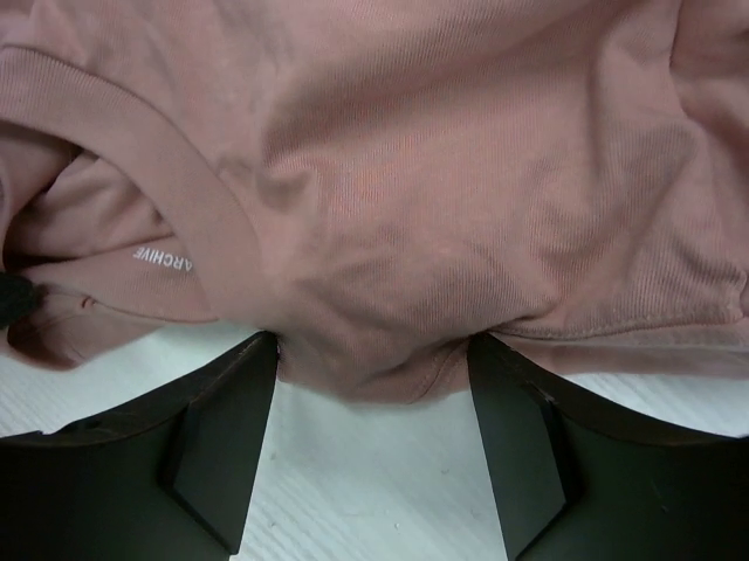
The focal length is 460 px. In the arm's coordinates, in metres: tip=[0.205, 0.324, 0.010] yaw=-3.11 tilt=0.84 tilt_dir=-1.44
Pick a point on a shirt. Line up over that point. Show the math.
Shirt: at (410, 234)
Spot straight below the gripper: (370, 343)
Offset right in the image ≈ 0.014 m
Offset up in the image ≈ 0.034 m
Image right, in the arm's axes = (cos(yaw), sin(yaw)) = (cos(-3.11), sin(-3.11)) = (-1.000, -0.032)
Image up, in the arm's axes = (-sin(yaw), cos(yaw)) = (0.032, -1.000)
Move = offset right × image right + offset up × image up = 0.014 × (-1.000, -0.032) + 0.034 × (0.032, -1.000) = (-0.013, -0.034) m
New position = tip + move = (0.205, 0.324) + (-0.013, -0.034) = (0.192, 0.290) m
Length of the move = √((-0.013)² + (-0.034)²) = 0.036 m
Lined up to begin with (within 0.02 m)? 0.036 ≥ 0.02, so no
